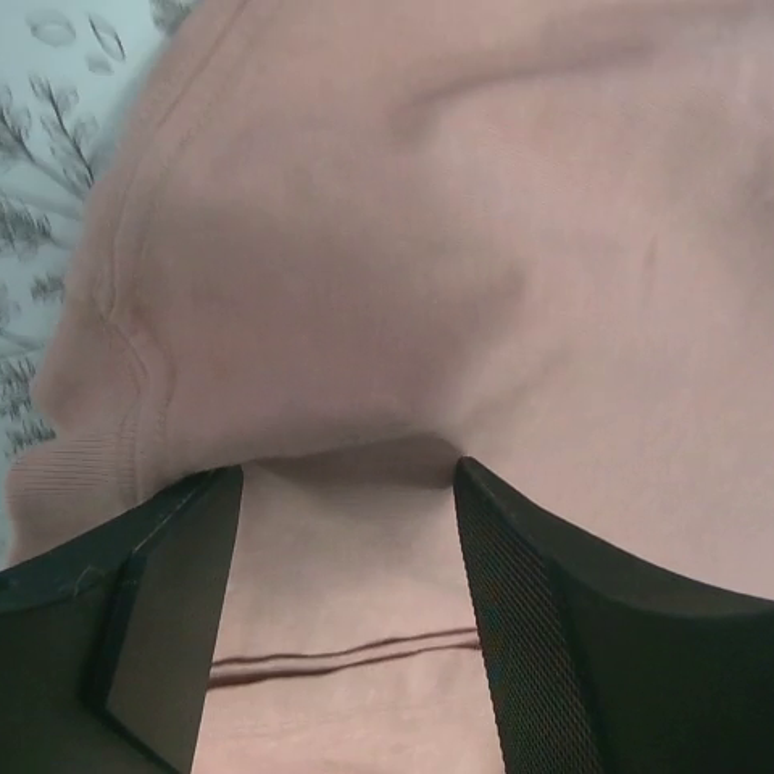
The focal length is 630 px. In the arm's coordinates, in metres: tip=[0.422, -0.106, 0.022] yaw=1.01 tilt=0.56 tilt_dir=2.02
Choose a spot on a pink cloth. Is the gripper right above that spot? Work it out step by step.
Pink cloth: pixel (555, 241)
Where the gripper would land: (335, 460)
Offset right in the picture ≈ 0.052 m
Offset up in the picture ≈ 0.050 m
Picture right, in the arm's axes = (cos(yaw), sin(yaw)) = (cos(1.01), sin(1.01)) = (0.532, 0.847)
Picture up, in the arm's axes = (-sin(yaw), cos(yaw)) = (-0.847, 0.532)
Move = offset right × picture right + offset up × picture up = 0.052 × (0.532, 0.847) + 0.050 × (-0.847, 0.532) = (-0.015, 0.071) m
Target = tip + move = (0.422, -0.106) + (-0.015, 0.071) = (0.407, -0.035) m
Distance to move = √((-0.015)² + 0.071²) = 0.073 m
Lined up (within 0.02 m)? 0.073 ≥ 0.02, so no
